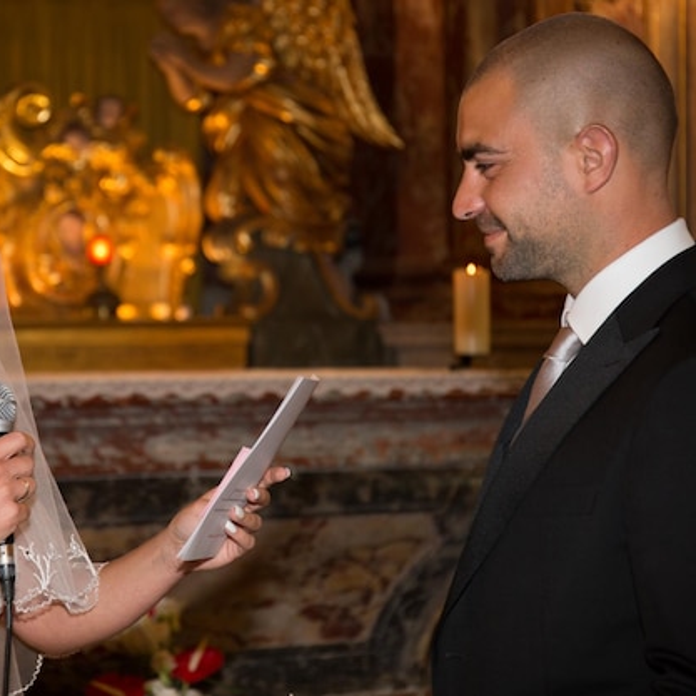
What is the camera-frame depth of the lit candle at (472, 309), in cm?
574.2
